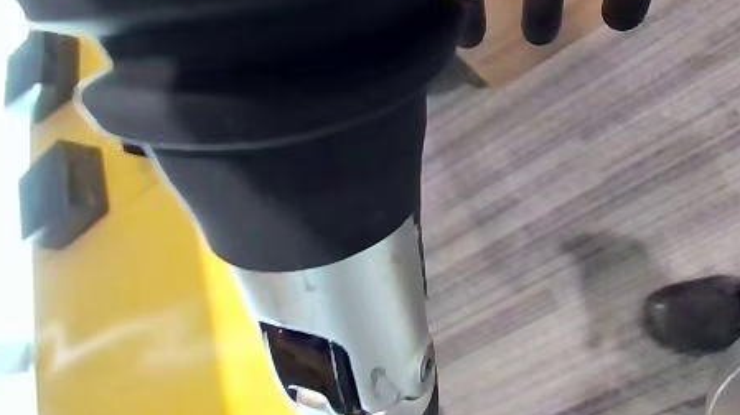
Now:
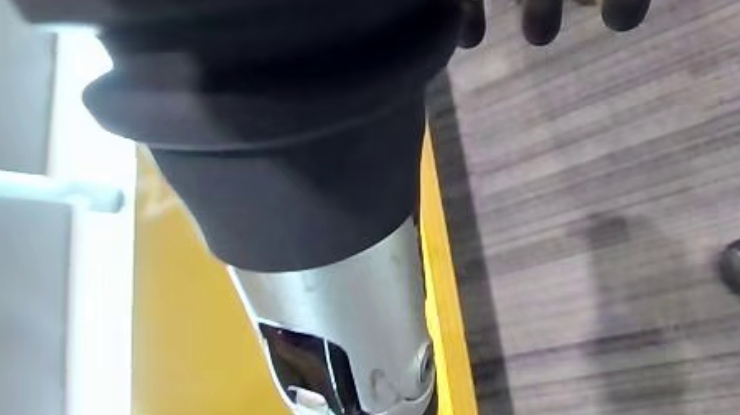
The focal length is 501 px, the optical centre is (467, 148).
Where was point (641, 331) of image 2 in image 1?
[585, 402]
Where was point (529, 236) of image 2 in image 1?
[463, 321]
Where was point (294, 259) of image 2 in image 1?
on the gripper
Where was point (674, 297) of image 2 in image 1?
[609, 360]
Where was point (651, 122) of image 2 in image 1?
[557, 189]
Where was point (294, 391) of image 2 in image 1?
on the gripper
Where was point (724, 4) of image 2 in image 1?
[601, 71]
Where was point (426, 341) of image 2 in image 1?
on the gripper
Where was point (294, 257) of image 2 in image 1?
on the gripper
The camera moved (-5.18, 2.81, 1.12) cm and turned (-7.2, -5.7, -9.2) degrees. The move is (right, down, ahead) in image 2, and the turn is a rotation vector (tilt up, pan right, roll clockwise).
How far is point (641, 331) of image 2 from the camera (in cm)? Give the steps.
In image 1: (585, 402)
Lens distortion: small
Corrected for the turn = (585, 402) rotated by (7.2, 5.7, 9.2) degrees = (594, 351)
Parallax in x = 594 - 641 = -47 px
Pixels from centre = 594 - 467 = 127 px
Depth = (focal length * move right - pixels from centre * move ahead) / parallax = (501 * (-5.18) - 127 * 1.12) / (-47) = (-2595.18 - 142.24) / (-47) = -2737.42 / (-47) = 58.2 cm
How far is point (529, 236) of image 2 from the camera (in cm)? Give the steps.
In image 1: (463, 321)
Lens distortion: small
Corrected for the turn = (463, 321) rotated by (7.2, 5.7, 9.2) degrees = (490, 255)
Parallax in x = 490 - 529 = -39 px
Pixels from centre = 490 - 467 = 23 px
Depth = (focal length * move right - pixels from centre * move ahead) / parallax = (501 * (-5.18) - 23 * 1.12) / (-39) = (-2595.18 - 25.76) / (-39) = -2620.94 / (-39) = 67.2 cm
